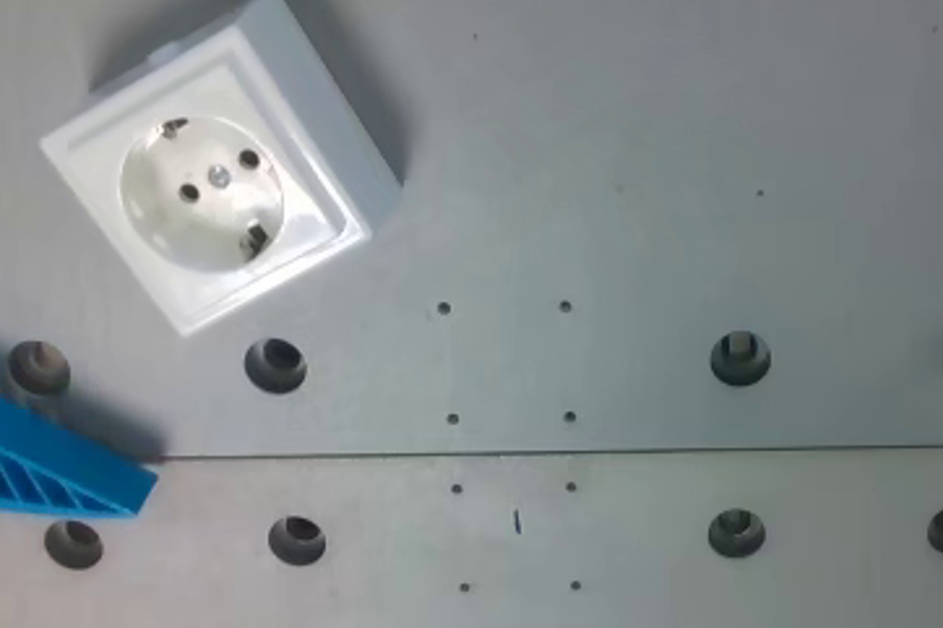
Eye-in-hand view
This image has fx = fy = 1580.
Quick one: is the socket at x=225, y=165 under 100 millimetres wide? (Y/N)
Y

